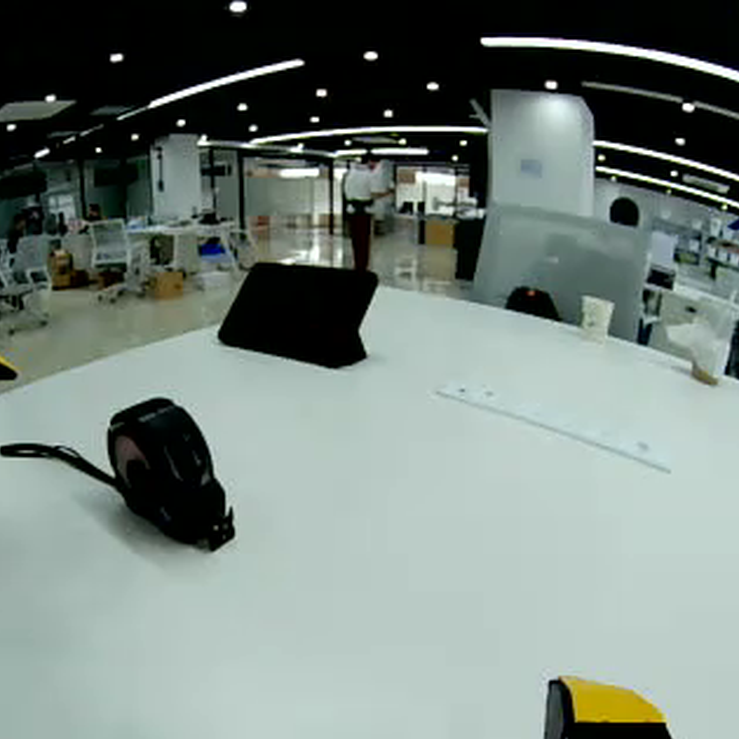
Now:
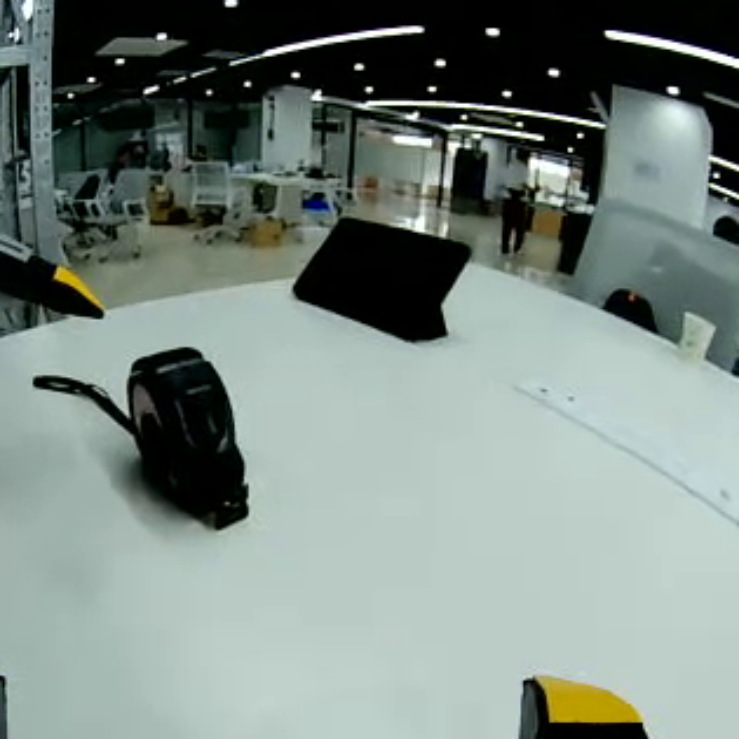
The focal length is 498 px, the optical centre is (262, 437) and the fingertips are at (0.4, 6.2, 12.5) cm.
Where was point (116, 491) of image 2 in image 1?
[109, 534]
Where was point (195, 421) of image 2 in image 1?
[182, 457]
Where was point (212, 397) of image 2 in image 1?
[192, 437]
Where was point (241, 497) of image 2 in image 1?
[228, 520]
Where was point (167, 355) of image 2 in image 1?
[143, 406]
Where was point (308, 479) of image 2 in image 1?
[278, 499]
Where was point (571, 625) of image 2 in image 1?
[538, 601]
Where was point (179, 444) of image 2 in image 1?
[167, 481]
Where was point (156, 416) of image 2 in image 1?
[143, 460]
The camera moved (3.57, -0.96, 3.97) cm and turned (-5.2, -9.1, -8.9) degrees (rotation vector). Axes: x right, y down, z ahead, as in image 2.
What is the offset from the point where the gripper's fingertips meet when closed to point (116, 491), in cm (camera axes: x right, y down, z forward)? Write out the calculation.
Same point in image 1: (109, 534)
Lens distortion: small
Without the rotation = (109, 534) rotated by (5.2, 9.1, 8.9) degrees = (184, 468)
Disparity in x = 184 − 116 = 68 px
Pixels from centre = 184 − 262 = -78 px
Depth = (focal length × move right − pixels from centre × move ahead) / disparity = (498 × 3.57 − (-78) × 3.97) / 68 = (1777.86 − (-309.66)) / 68 = 2087.52 / 68 = 30.7 cm
Right of the camera ≈ -9.3 cm
Down from the camera ≈ 3.5 cm
From the fingertips = (right, down, depth) − fingertips = (-9.3, 3.5, 30.7) − (0.4, 6.2, 12.5) = (-9.7, -2.7, 18.2) cm
Would the fingertips close on that exact spot? no
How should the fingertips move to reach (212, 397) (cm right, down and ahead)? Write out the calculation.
Same point in image 1: (192, 437)
Lens distortion: small
Without the rotation = (192, 437) rotated by (5.2, 9.1, 8.9) degrees = (275, 387)
Disparity in x = 275 − 212 = 63 px
Pixels from centre = 275 − 262 = 13 px
Depth = (focal length × move right − pixels from centre × move ahead) / disparity = (498 × 3.57 − 13 × 3.97) / 63 = (1777.86 − 51.61) / 63 = 1726.25 / 63 = 27.4 cm
Right of the camera = (x − centre x) × depth / focal length = (212 − 262) × 27.4 / 498 = -2.8 cm
Down from the camera = (y − centre y) × depth / focal length = (397 − 437) × 27.4 / 498 = -2.2 cm
From the fingertips = (right, down, depth) − fingertips = (-2.8, -2.2, 27.4) − (0.4, 6.2, 12.5) = (-3.2, -8.4, 14.9) cm
Would the fingertips close on that exact spot? no
